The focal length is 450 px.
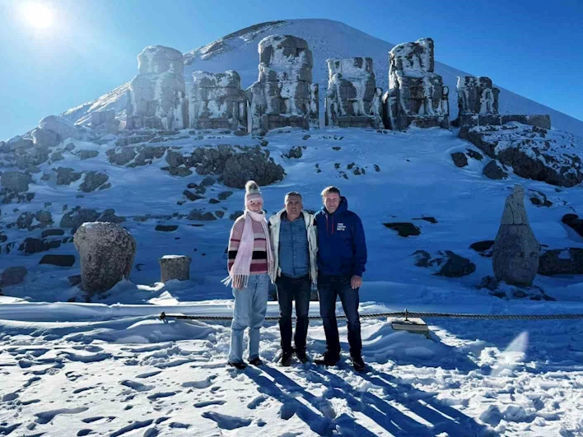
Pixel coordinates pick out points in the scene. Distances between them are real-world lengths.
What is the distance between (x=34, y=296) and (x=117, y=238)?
173 centimetres

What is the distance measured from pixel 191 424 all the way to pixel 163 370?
109 centimetres

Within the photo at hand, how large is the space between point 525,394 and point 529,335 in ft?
6.29

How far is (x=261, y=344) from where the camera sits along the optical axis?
15.1ft

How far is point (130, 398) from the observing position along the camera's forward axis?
10.4 ft

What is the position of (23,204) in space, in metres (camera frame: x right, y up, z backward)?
(-9.56, 0.50, -15.79)

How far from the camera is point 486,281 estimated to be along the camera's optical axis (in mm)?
8598

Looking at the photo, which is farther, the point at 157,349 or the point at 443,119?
the point at 443,119

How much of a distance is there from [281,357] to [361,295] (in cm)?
342

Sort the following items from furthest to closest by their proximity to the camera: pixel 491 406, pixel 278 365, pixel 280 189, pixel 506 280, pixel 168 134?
pixel 168 134
pixel 280 189
pixel 506 280
pixel 278 365
pixel 491 406

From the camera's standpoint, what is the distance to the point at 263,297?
403cm

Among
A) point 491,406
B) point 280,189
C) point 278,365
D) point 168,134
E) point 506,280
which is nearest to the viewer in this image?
point 491,406

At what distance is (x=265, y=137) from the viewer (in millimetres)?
22043

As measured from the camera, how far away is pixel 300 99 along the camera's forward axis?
23.5 metres

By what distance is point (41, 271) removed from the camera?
10.1 m

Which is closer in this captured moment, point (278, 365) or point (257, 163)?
point (278, 365)

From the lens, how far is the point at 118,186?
1741 centimetres

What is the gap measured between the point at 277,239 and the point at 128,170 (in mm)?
16186

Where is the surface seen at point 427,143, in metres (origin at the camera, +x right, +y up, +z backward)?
(6.63, 3.65, -21.92)

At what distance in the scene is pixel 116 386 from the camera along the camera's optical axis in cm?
338

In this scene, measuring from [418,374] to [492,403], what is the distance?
718 millimetres

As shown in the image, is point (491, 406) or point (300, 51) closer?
point (491, 406)

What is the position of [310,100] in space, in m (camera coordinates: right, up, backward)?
(1.03, 6.28, -23.88)
